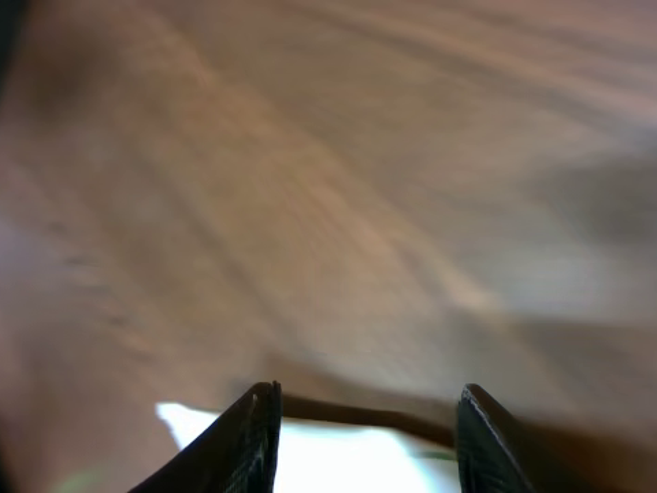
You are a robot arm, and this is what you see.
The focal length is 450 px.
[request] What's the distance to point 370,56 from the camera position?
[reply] It's about 193 millimetres away.
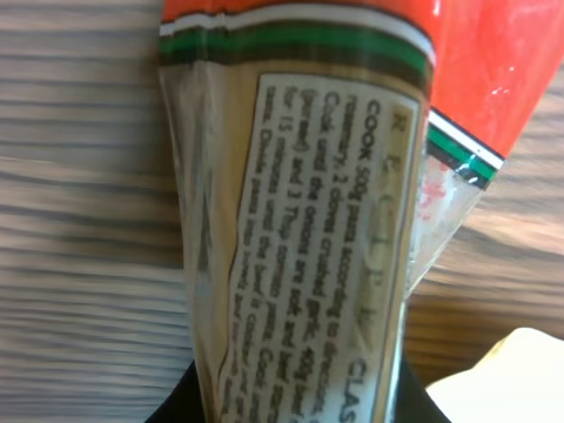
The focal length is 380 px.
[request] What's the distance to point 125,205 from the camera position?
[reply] It's about 110 millimetres away.
